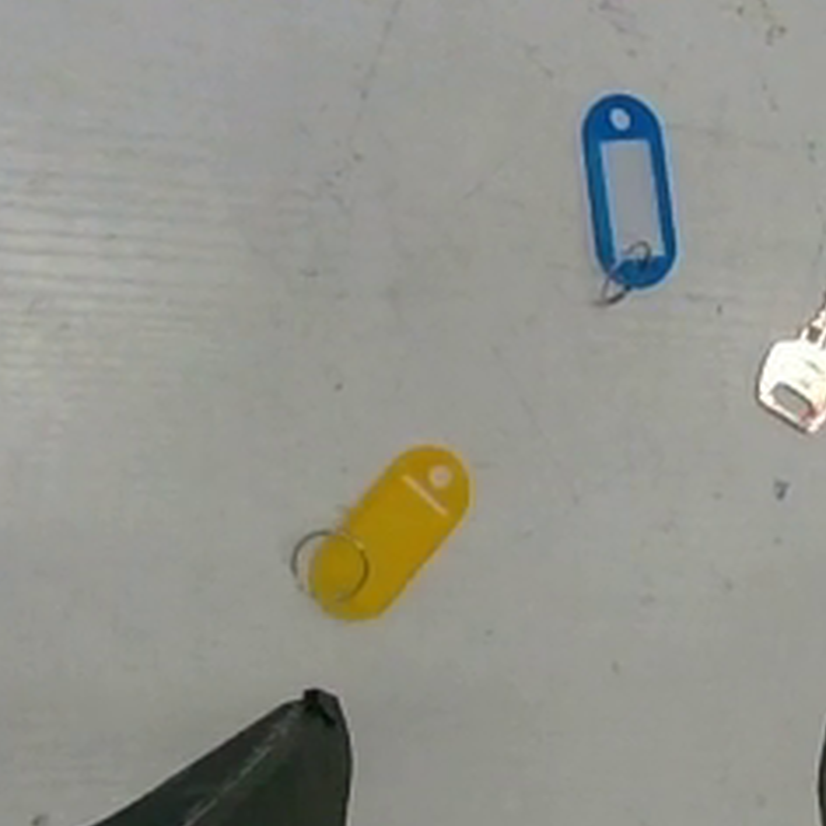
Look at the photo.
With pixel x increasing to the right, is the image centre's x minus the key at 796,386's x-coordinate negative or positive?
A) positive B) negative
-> B) negative
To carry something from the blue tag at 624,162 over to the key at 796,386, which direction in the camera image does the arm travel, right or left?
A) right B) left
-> A) right
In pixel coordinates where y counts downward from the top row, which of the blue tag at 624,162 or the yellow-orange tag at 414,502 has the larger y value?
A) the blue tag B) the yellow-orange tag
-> B) the yellow-orange tag
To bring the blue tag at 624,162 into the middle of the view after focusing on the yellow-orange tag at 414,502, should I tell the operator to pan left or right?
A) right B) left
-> A) right
